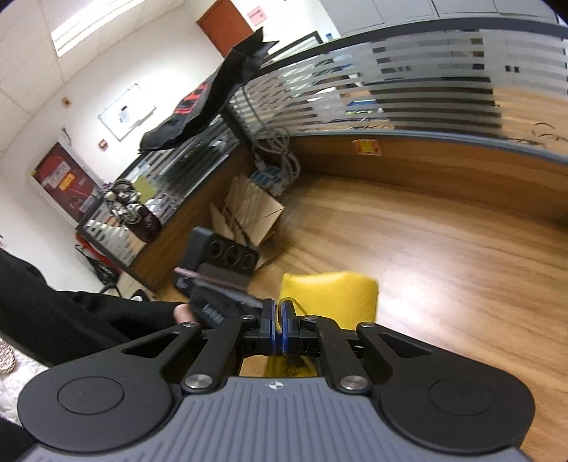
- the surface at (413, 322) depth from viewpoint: 0.36m
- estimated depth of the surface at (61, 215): 2.68m
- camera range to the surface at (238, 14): 2.46m
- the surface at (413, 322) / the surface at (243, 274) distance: 0.27m
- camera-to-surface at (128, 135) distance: 2.92m
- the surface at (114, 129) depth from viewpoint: 2.79m
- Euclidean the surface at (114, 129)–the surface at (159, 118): 0.65m
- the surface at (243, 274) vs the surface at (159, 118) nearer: The surface at (243, 274)
